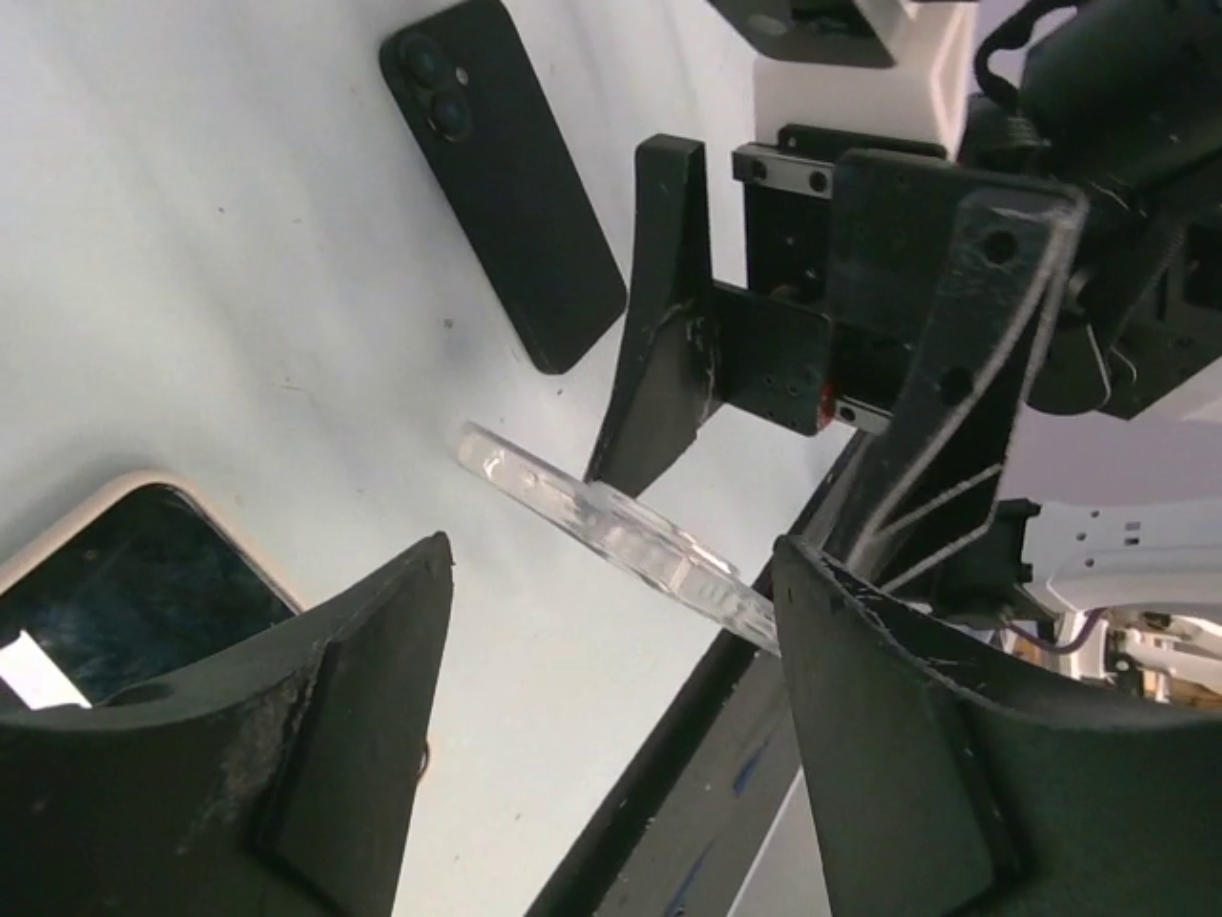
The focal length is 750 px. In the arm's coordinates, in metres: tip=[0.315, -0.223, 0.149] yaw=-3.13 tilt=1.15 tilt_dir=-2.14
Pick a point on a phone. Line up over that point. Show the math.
Phone: pixel (455, 67)
Where the gripper would land: (274, 518)
Offset right in the picture ≈ 0.067 m
Offset up in the picture ≈ 0.169 m
Picture right, in the arm's axes = (cos(yaw), sin(yaw)) = (cos(-3.13), sin(-3.13)) = (-1.000, -0.012)
Picture up, in the arm's axes = (-sin(yaw), cos(yaw)) = (0.012, -1.000)
Move = offset right · picture right + offset up · picture up = 0.067 · (-1.000, -0.012) + 0.169 · (0.012, -1.000) = (-0.065, -0.170) m
New position = tip + move = (0.315, -0.223) + (-0.065, -0.170) = (0.250, -0.393) m
Length of the move = √((-0.065)² + (-0.170)²) = 0.182 m
Lined up to begin with (within 0.02 m)? 0.182 ≥ 0.02, so no
